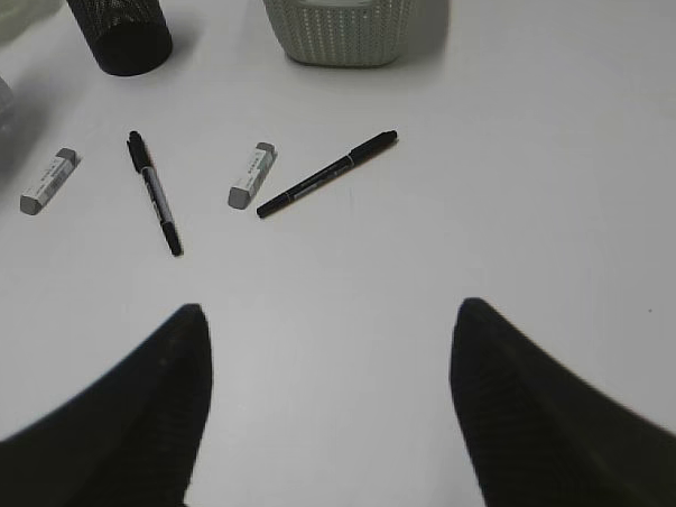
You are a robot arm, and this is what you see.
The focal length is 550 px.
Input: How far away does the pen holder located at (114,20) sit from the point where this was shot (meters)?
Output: 0.494
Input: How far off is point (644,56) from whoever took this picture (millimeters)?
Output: 503
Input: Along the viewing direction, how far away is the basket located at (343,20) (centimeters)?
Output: 46.3
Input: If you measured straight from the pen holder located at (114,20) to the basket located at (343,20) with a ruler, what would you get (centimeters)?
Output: 20.9
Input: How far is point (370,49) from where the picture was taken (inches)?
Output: 19.4
